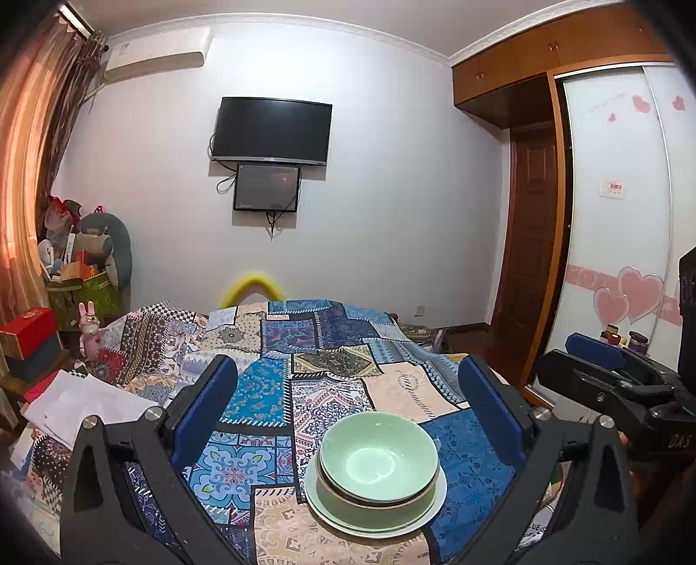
the bed @ (278, 391)-the spot at pixel (392, 66) closer to camera = The bed @ (278, 391)
nearest to cam (the spot at pixel (376, 417)|the spot at pixel (311, 188)) = The spot at pixel (376, 417)
the plate @ (435, 499) camera range = 9.8 inches
Distance (the spot at pixel (328, 423), the spot at pixel (392, 66)) = 88.9 inches
the spot at pixel (532, 302) distance from lens = 72.7 inches
lens-to-spot at pixel (292, 352) distance = 29.0 inches
the spot at pixel (328, 423) camera depth = 17.0 inches
